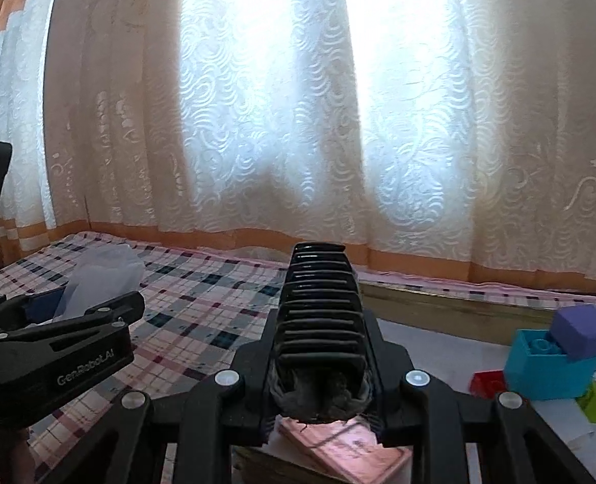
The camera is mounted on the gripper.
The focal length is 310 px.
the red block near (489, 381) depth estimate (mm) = 180
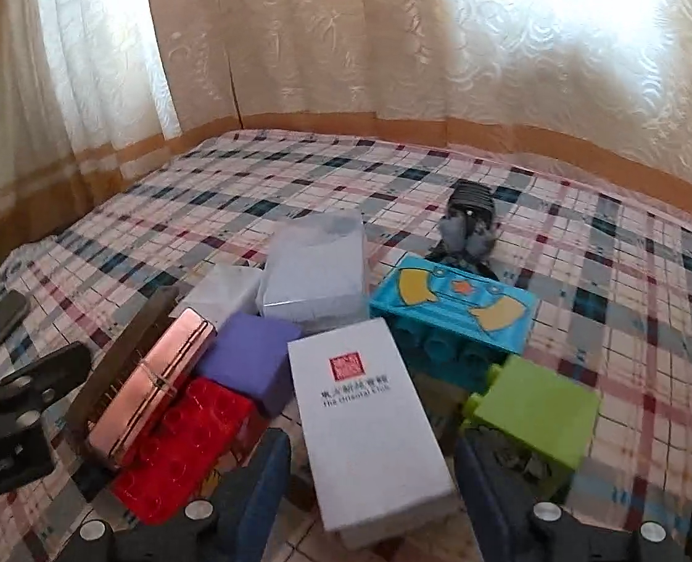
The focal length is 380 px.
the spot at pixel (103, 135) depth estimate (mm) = 662
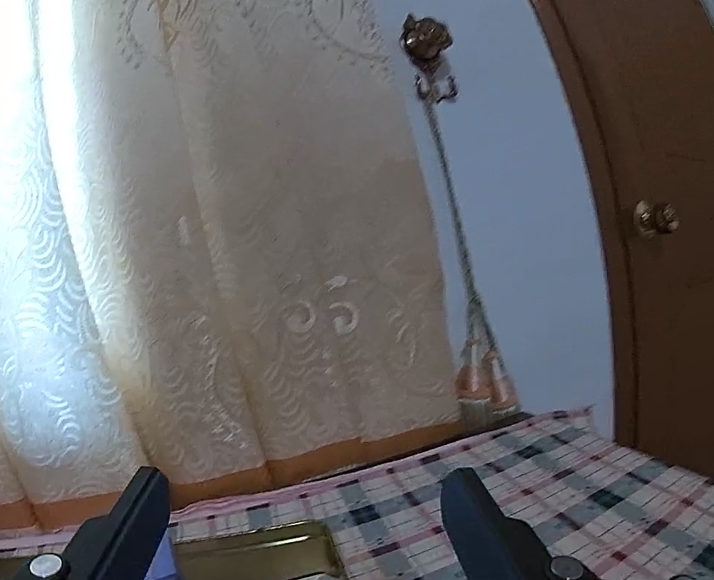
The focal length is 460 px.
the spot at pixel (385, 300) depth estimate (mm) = 427
